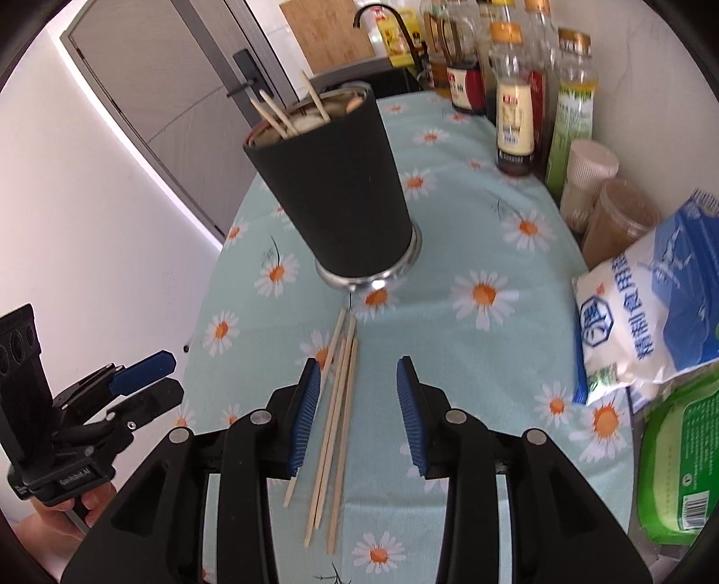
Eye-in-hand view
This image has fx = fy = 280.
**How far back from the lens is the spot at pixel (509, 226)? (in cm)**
About 25.4 centimeters.

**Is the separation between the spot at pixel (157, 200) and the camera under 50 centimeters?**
no

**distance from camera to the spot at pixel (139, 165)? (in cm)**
Roughly 106.3 centimeters.

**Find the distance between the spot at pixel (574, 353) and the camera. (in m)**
0.172 meters or so.

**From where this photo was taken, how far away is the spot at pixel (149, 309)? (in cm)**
It's roughly 118.0 centimeters from the lens.

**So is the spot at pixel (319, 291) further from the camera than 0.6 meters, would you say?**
no

